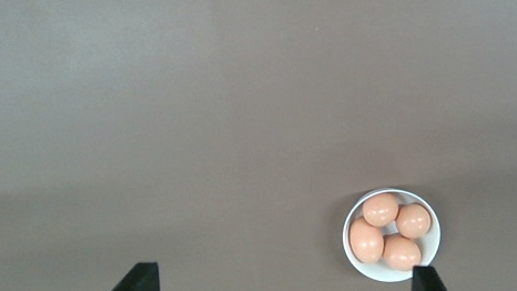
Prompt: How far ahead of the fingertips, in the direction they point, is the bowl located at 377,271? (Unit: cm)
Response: 34.8 centimeters

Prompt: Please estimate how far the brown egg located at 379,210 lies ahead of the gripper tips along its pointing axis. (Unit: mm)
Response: 337 millimeters

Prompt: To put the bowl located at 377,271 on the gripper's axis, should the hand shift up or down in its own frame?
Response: down

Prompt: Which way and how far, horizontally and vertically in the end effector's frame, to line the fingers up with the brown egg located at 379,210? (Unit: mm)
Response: right by 88 millimeters / down by 89 millimeters

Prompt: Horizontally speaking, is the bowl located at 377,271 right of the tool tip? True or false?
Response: true

